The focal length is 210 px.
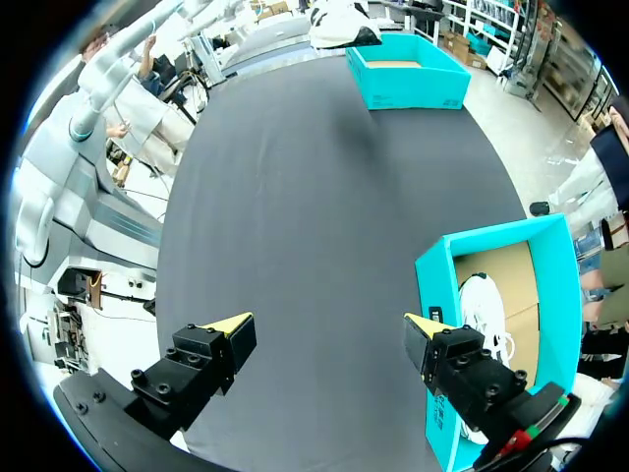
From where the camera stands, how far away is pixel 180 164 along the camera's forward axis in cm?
55.6

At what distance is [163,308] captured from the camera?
40.1cm

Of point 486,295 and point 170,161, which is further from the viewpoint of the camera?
point 170,161

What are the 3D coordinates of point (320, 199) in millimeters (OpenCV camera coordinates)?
(-19, -87, 412)

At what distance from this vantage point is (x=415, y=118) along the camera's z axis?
44.7cm

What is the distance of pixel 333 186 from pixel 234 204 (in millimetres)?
238

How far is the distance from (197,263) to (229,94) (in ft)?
2.46

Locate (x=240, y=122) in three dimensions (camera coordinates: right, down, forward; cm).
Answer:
(-29.7, -39.6, 55.5)

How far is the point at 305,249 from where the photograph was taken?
0.39 meters

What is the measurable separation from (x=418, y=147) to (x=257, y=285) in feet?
1.53

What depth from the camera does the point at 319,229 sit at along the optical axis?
393 mm

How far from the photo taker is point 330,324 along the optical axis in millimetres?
339

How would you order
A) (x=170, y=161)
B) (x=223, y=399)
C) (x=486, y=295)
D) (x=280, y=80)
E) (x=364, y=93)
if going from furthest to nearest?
(x=170, y=161) > (x=280, y=80) > (x=364, y=93) > (x=223, y=399) > (x=486, y=295)

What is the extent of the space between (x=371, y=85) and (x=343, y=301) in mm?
496

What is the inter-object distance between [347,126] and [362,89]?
0.16 metres

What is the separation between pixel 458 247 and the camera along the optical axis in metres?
0.25

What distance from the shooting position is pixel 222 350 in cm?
7.0

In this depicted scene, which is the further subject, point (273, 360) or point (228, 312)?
point (228, 312)

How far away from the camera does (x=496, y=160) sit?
0.38m

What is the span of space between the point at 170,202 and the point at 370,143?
0.61m

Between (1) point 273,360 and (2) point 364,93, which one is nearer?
(1) point 273,360

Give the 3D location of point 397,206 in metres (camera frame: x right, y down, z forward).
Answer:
(0.130, -0.068, 0.382)

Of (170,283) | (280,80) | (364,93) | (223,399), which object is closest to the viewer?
(223,399)
